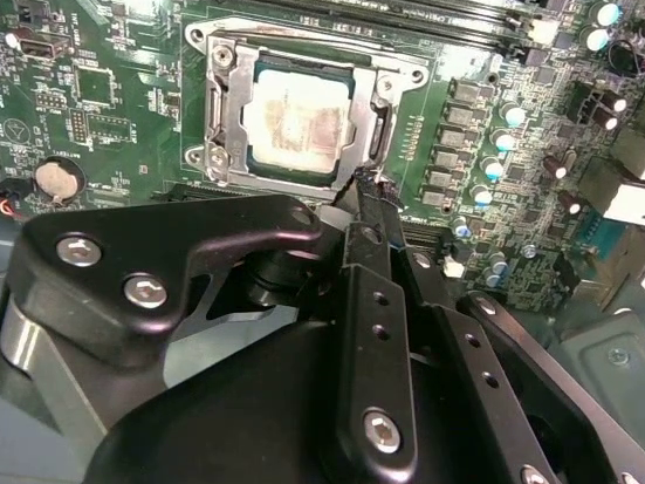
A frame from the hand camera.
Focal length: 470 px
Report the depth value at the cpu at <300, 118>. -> 201 millimeters
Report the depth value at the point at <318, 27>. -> 186 millimeters
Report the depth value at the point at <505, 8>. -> 176 millimeters
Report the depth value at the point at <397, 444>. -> 62 millimeters
